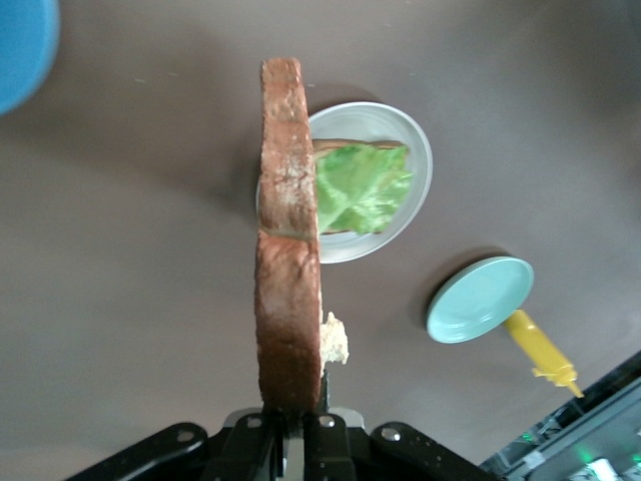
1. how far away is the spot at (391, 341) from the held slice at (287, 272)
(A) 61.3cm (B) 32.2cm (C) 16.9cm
A
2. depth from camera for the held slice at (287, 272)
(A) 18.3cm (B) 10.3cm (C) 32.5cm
B
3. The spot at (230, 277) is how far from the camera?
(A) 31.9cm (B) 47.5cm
B
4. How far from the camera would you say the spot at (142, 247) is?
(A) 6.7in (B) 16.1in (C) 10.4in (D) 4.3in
B
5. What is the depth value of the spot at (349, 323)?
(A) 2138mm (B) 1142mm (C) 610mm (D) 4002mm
C
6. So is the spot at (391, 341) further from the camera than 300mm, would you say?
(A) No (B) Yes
B
